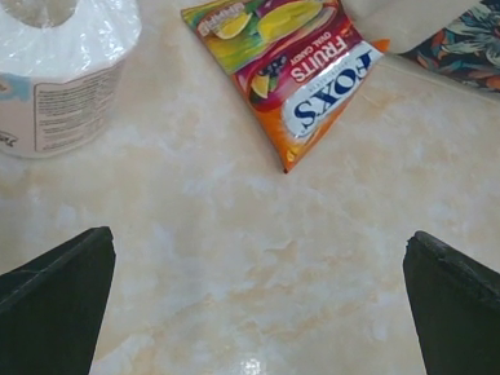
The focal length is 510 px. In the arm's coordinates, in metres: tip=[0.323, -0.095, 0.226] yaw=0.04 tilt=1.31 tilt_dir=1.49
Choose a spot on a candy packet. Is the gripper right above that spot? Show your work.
Candy packet: at (284, 36)
Spot straight below the gripper: (130, 328)
Error right in the picture ≈ 0.086 m
Error up in the picture ≈ 0.213 m
Picture right, in the arm's axes = (cos(yaw), sin(yaw)) = (cos(0.04), sin(0.04)) = (0.999, 0.040)
Picture up, in the arm's axes = (-sin(yaw), cos(yaw)) = (-0.040, 0.999)
Move = error right × picture right + error up × picture up = 0.086 × (0.999, 0.040) + 0.213 × (-0.040, 0.999) = (0.077, 0.216) m
New position = tip + move = (0.323, -0.095) + (0.077, 0.216) = (0.400, 0.121) m
Distance to move = √(0.077² + 0.216²) = 0.229 m
Lined up (within 0.02 m)? 0.229 ≥ 0.02, so no
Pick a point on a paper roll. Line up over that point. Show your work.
Paper roll: at (31, 3)
Spot straight below the gripper: (130, 328)
Error right in the picture ≈ -0.084 m
Error up in the picture ≈ 0.139 m
Picture right, in the arm's axes = (cos(yaw), sin(yaw)) = (cos(0.04), sin(0.04)) = (0.999, 0.040)
Picture up, in the arm's axes = (-sin(yaw), cos(yaw)) = (-0.040, 0.999)
Move = error right × picture right + error up × picture up = -0.084 × (0.999, 0.040) + 0.139 × (-0.040, 0.999) = (-0.089, 0.136) m
New position = tip + move = (0.323, -0.095) + (-0.089, 0.136) = (0.234, 0.041) m
Distance to move = √((-0.089)² + 0.136²) = 0.163 m
Already lined up (within 0.02 m)? 0.163 ≥ 0.02, so no
